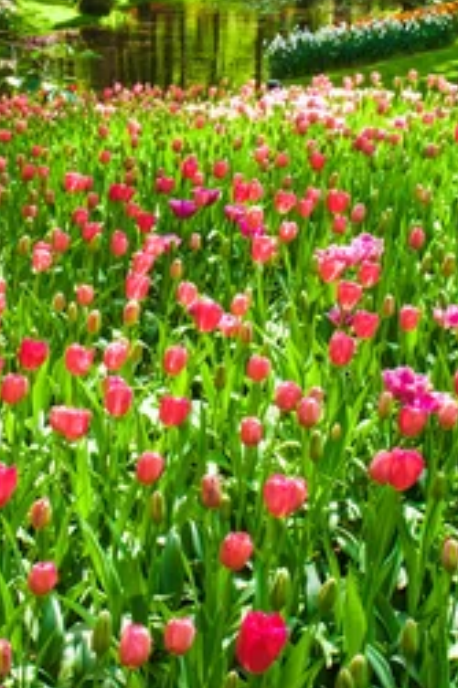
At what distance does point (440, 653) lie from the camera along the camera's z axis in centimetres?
210

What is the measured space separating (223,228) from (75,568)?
2.66m

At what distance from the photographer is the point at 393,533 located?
2642 mm

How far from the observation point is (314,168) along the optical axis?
240 inches

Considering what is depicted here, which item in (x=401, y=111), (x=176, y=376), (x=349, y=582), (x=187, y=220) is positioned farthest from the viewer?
(x=401, y=111)

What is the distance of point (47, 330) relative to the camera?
413cm

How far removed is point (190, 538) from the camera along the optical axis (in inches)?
114

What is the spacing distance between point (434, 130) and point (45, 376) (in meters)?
4.38

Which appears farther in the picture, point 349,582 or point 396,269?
point 396,269

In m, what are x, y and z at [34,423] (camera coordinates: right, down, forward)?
(-0.52, 0.21, 3.32)

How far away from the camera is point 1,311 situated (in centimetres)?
376

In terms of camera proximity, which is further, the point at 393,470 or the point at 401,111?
the point at 401,111

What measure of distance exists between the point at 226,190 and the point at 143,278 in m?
2.24

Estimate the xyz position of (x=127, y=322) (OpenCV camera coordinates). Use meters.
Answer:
(-0.29, -0.06, 3.49)

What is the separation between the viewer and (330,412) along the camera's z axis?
3250 millimetres

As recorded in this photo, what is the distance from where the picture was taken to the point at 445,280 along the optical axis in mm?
4335

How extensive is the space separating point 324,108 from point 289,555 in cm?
578

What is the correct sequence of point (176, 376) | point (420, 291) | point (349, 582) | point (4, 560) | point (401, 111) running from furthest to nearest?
point (401, 111) > point (420, 291) > point (176, 376) > point (4, 560) > point (349, 582)

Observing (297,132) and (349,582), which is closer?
(349,582)

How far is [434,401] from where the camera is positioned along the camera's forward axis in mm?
2899

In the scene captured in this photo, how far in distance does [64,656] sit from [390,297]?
1.65 metres

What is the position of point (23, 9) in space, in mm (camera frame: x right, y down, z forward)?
(-4162, -6777, 25357)

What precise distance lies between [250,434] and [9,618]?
71 centimetres
